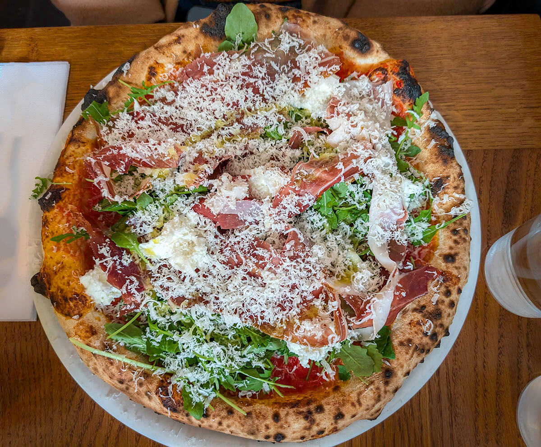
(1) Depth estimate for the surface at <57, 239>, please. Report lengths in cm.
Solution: I'd estimate 38cm.
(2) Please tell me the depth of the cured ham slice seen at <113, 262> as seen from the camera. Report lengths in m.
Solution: About 0.37m from the camera.
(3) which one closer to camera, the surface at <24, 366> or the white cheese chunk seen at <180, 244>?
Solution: The white cheese chunk seen at <180, 244> is closer.
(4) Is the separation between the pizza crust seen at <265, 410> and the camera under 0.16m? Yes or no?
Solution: No.
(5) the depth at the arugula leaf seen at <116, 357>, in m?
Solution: About 0.37m.
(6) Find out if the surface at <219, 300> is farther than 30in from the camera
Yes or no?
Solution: No.
